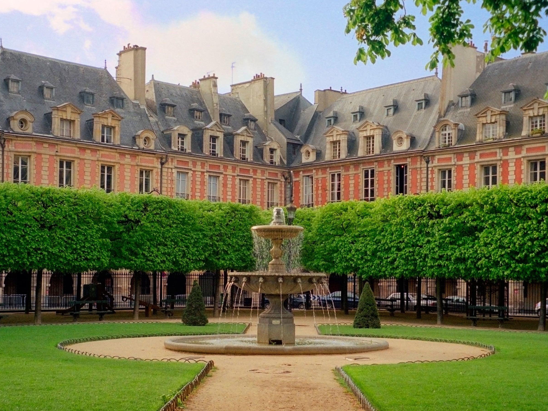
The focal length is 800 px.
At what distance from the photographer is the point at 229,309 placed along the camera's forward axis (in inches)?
1532

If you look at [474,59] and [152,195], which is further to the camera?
[474,59]

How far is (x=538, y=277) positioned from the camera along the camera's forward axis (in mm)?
28060

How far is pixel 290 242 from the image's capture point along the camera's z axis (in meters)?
37.6

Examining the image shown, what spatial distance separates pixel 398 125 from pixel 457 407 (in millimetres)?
37850

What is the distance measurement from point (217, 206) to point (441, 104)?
16.6 meters

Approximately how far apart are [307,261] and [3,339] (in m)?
18.3

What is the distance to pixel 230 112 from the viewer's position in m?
52.0

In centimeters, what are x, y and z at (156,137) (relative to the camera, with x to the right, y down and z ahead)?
(-677, -393, 4661)

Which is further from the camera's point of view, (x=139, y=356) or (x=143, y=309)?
(x=143, y=309)

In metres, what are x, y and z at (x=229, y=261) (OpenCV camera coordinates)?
(-1.95, 2.45, 35.14)

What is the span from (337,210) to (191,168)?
14.4 m

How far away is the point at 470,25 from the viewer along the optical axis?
35.6 ft

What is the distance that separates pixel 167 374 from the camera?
13.4 m

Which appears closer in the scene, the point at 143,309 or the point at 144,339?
the point at 144,339

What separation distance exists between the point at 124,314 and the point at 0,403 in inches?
971

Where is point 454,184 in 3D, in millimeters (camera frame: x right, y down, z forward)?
(9666, -1122, 43120)

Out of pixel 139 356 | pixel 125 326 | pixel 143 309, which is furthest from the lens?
pixel 143 309

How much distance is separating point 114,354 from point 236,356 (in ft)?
8.51

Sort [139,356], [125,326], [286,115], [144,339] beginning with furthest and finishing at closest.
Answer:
[286,115]
[125,326]
[144,339]
[139,356]

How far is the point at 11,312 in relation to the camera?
34205 mm

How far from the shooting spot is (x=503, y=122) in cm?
4151

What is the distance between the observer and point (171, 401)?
34.8 ft
